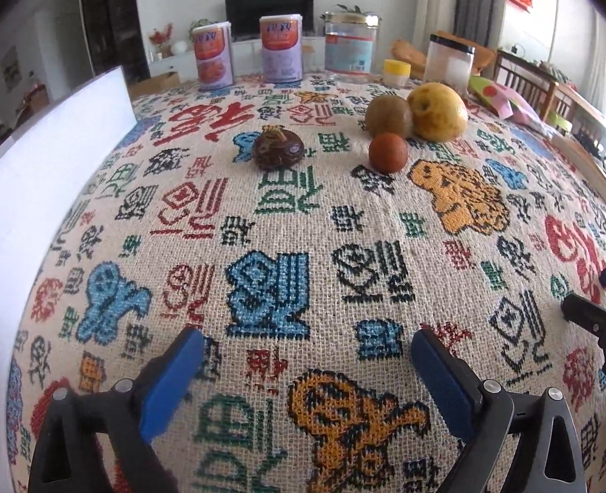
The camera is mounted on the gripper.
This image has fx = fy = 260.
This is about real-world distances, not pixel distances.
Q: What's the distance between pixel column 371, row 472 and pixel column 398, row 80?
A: ~48.3 centimetres
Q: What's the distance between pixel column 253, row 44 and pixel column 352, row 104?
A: ~249.7 centimetres
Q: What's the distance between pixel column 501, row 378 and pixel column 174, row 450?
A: ~15.9 centimetres
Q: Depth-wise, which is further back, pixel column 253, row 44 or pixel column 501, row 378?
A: pixel column 253, row 44
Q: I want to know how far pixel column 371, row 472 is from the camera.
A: ~7.2 centimetres
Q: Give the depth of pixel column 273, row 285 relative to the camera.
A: ~13.0 centimetres
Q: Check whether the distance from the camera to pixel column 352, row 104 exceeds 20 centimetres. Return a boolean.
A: true
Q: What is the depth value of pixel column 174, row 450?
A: ~7.6 centimetres
